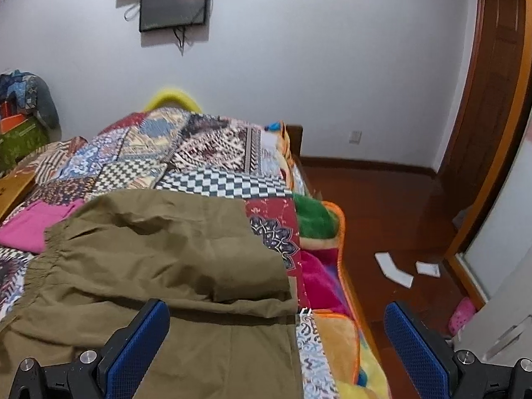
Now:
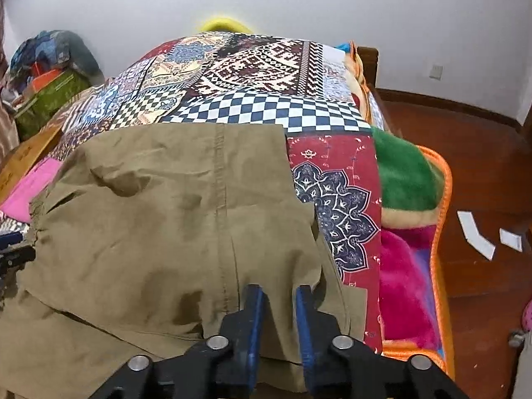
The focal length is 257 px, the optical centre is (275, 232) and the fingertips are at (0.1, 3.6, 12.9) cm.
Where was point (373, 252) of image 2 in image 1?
[297, 260]
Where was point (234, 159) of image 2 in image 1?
[216, 215]
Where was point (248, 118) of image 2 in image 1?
[216, 188]
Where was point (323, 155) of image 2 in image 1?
[264, 211]
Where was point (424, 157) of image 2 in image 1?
[325, 208]
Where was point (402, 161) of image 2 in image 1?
[311, 211]
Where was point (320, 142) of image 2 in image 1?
[262, 203]
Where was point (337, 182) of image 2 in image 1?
[273, 225]
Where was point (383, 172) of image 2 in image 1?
[299, 218]
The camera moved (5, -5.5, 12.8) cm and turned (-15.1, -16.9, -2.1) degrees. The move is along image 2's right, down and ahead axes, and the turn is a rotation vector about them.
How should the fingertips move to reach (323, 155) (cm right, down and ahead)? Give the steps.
Match in image 1: (264, 211)
Lens distortion: too large to triangulate
Estimated depth ≈ 26.5 cm
Right of the camera ≈ 5.2 cm
Down from the camera ≈ -8.3 cm
Offset = (right, down, depth) − fingertips = (5.2, -8.3, 26.5) − (0.1, 3.6, 12.9) = (5.1, -11.9, 13.6) cm
Is that point where the fingertips would close? no
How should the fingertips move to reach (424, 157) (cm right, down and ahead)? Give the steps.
Match in image 1: (325, 208)
Lens distortion: too large to triangulate
Estimated depth ≈ 25.4 cm
Right of the camera ≈ 17.4 cm
Down from the camera ≈ -8.7 cm
Offset = (right, down, depth) − fingertips = (17.4, -8.7, 25.4) − (0.1, 3.6, 12.9) = (17.3, -12.3, 12.5) cm
Is that point where the fingertips would close? no
